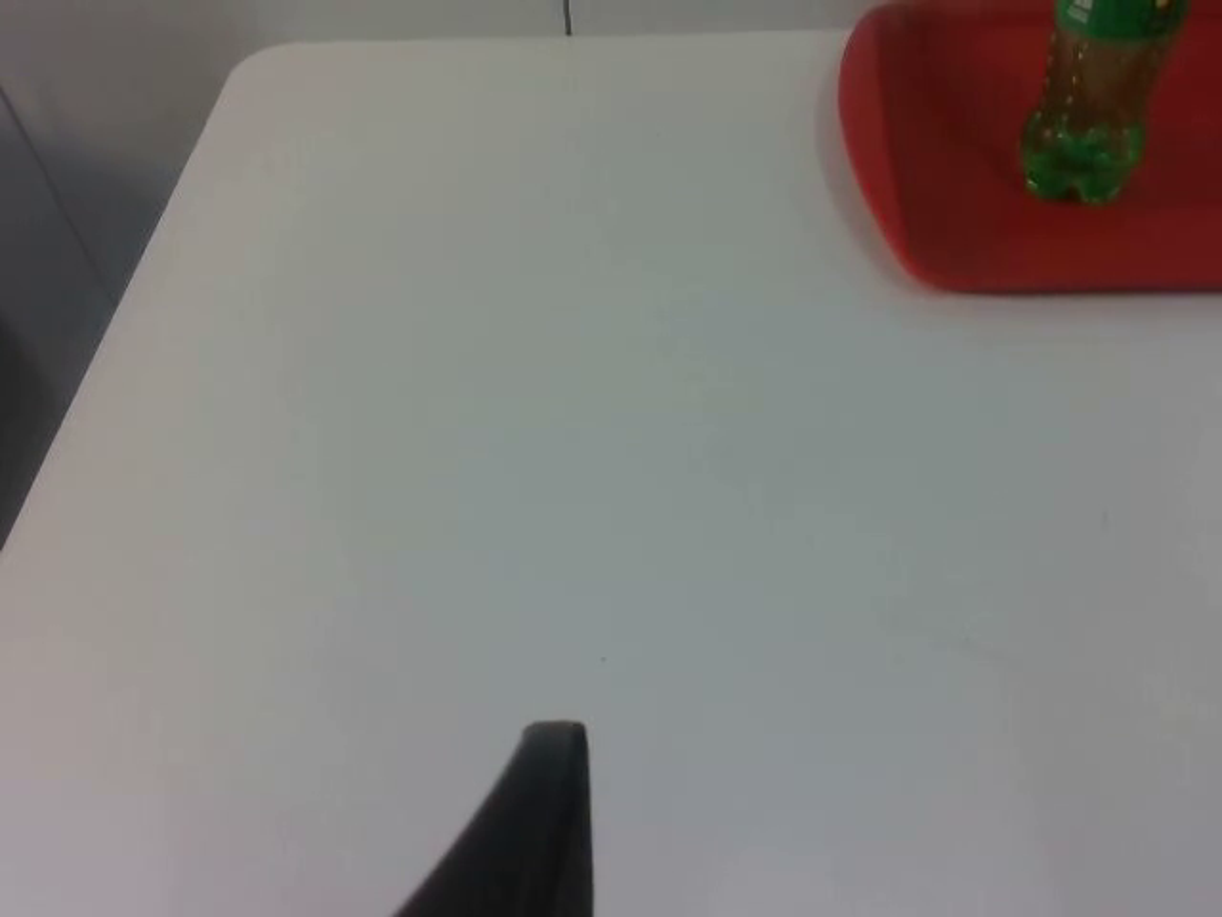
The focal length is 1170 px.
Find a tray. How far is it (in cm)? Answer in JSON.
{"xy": [993, 230], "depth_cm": 59.9}
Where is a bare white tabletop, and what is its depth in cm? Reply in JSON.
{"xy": [573, 421], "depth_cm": 53.5}
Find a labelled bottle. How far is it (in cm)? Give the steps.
Position in the image: (1089, 115)
Edge pixels: (1045, 81), (1148, 107)
Span in the image = √((1148 - 1045)² + (107 - 81)²) = 106 px
Real span ≈ 5.1 cm
Depth = focal length · real span / span in the image = 1170 · 5.1 / 106 = 56.3 cm
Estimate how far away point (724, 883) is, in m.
0.395
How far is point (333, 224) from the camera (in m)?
0.638
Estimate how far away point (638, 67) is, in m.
0.720
